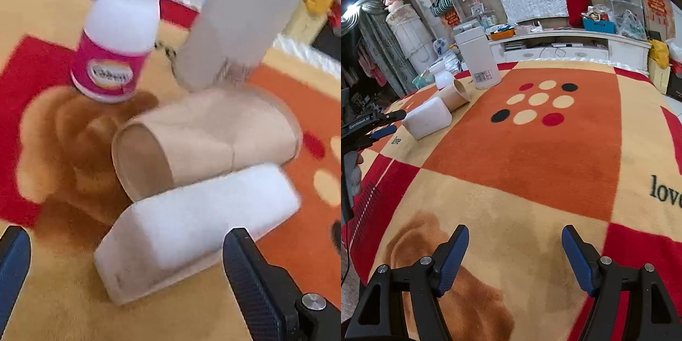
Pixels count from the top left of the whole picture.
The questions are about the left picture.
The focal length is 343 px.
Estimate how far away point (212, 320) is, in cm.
15.7
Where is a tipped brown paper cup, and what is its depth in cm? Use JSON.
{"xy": [203, 137], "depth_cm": 16.3}
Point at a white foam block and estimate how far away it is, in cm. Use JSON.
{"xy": [197, 227], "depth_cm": 12.0}
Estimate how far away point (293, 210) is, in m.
0.148
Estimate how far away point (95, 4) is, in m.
0.199
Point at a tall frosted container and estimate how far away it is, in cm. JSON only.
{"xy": [247, 10], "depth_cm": 21.8}
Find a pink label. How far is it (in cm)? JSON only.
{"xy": [111, 70], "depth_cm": 21.6}
